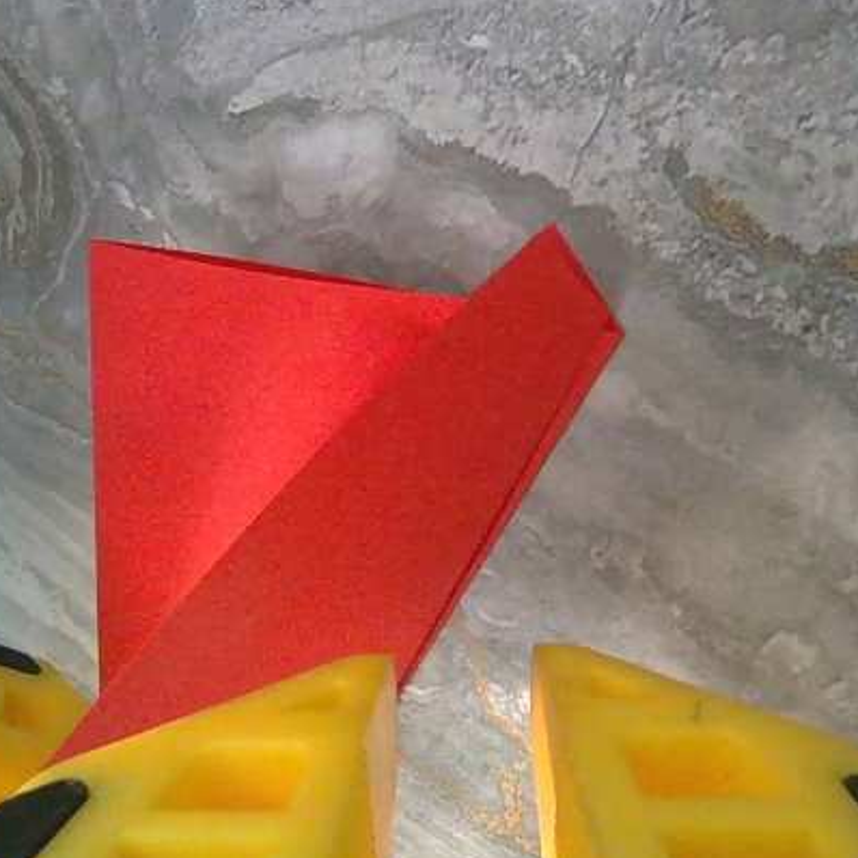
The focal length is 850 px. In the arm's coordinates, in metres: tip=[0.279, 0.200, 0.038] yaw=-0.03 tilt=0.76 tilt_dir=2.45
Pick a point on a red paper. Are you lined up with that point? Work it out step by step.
Red paper: pixel (326, 511)
Spot straight below the gripper: (568, 634)
Error right in the image ≈ -0.020 m
Error up in the image ≈ 0.018 m
Image right, in the arm's axes = (cos(yaw), sin(yaw)) = (cos(-0.03), sin(-0.03)) = (1.000, -0.030)
Image up, in the arm's axes = (-sin(yaw), cos(yaw)) = (0.030, 1.000)
Move = error right × image right + error up × image up = -0.020 × (1.000, -0.030) + 0.018 × (0.030, 1.000) = (-0.019, 0.019) m
Target = tip + move = (0.279, 0.200) + (-0.019, 0.019) = (0.260, 0.219) m
Length of the move = √((-0.019)² + 0.019²) = 0.027 m
Lined up (within 0.02 m)? 0.027 ≥ 0.02, so no
